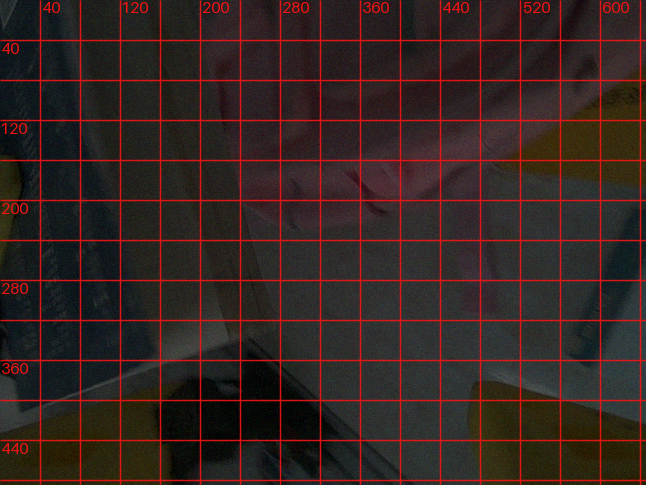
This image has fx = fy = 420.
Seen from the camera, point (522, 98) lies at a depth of 20.4 cm.
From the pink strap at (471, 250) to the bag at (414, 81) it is 14.2 cm.
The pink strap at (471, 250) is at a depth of 31.0 cm.
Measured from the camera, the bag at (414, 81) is 22.2 cm away.
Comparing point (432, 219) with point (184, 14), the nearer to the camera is point (184, 14).
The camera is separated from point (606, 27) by 17.4 cm.
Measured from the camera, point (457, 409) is 32.0 cm away.
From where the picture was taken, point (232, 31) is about 36.9 cm away.
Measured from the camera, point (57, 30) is 13.9 cm away.
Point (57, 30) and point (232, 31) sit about 25.8 cm from each other.
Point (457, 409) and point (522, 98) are 23.2 cm apart.
